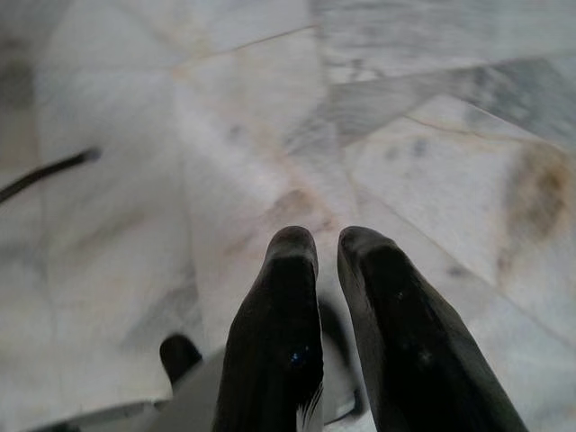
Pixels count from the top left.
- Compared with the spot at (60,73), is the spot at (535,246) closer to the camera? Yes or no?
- Yes
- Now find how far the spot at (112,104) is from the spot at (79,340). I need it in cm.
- 52.6 centimeters
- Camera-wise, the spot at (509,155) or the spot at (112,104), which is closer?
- The spot at (509,155)
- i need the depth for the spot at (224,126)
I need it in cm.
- 74.2 centimeters
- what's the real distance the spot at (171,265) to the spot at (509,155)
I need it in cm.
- 66.3 centimeters
